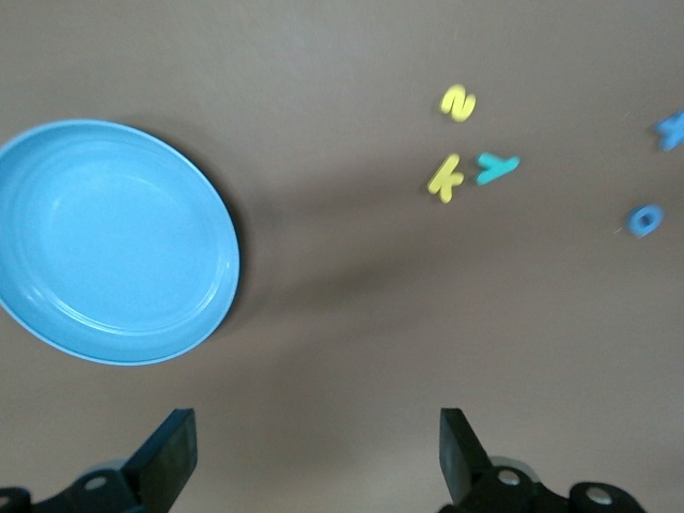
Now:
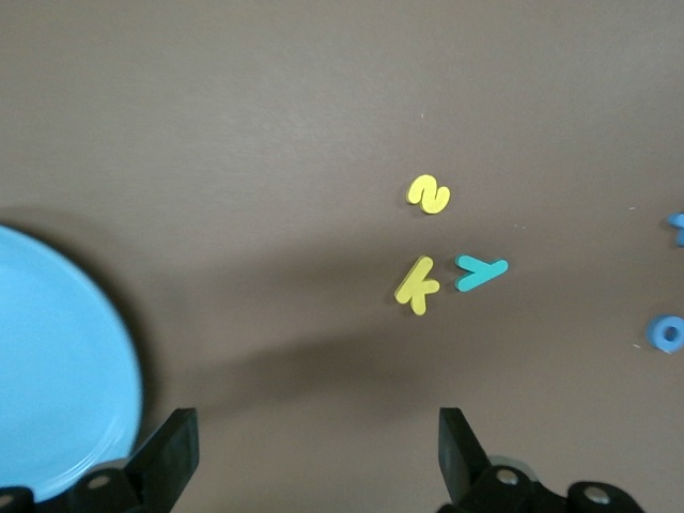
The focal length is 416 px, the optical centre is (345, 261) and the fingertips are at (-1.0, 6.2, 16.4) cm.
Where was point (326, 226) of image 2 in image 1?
[375, 130]
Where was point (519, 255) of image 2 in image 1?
[529, 154]
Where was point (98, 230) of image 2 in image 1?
[201, 134]
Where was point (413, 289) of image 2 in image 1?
[442, 181]
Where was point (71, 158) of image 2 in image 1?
[176, 74]
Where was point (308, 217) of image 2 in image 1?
[361, 123]
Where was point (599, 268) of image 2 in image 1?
[592, 167]
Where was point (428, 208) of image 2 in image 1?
[456, 115]
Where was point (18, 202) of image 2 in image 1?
[137, 110]
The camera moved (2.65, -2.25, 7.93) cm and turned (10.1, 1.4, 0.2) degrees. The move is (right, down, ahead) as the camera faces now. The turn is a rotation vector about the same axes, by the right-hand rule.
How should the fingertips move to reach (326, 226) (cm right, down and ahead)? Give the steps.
In image 1: (375, 130)
Lens distortion: small
Without the rotation = (375, 130) rotated by (-10.1, -1.4, -0.2) degrees = (364, 207)
Shift in x = 364 − 326 = 38 px
Pixels from centre = 364 − 345 = 19 px
Depth = (focal length × move right − pixels from centre × move ahead) ÷ shift = (416 × 2.65 − 19 × 7.93) ÷ 38 = (1102.4 − 150.67) ÷ 38 = 951.73 ÷ 38 = 25.0 cm
Right of the camera = (x − centre x) × depth ÷ focal length = (326 − 345) × 25.0 ÷ 416 = -1.1 cm
Down from the camera = (y − centre y) × depth ÷ focal length = (226 − 261) × 25.0 ÷ 416 = -2.1 cm
From the fingertips = (right, down, depth) − fingertips = (-1.1, -2.1, 25.0) − (-1.0, 6.2, 16.4) = (-0.1, -8.3, 8.6) cm
Between the fingers? no
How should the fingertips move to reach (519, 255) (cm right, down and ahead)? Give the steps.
In image 1: (529, 154)
Lens distortion: small
Without the rotation = (529, 154) rotated by (-10.1, -1.4, -0.2) degrees = (512, 230)
Shift in y = 230 − 255 = -25 px
Pixels from centre = 230 − 261 = -31 px
Depth = (focal length × move down − pixels from centre × move ahead) ÷ shift = (416 × (-2.25) − (-31) × 7.93) ÷ (-25) = (-936 − (-245.83)) ÷ (-25) = -690.17 ÷ (-25) = 27.6 cm
Right of the camera ≈ 11.7 cm
Down from the camera ≈ -0.3 cm
From the fingertips = (right, down, depth) − fingertips = (11.7, -0.3, 27.6) − (-1.0, 6.2, 16.4) = (12.7, -6.5, 11.2) cm
Between the fingers? no
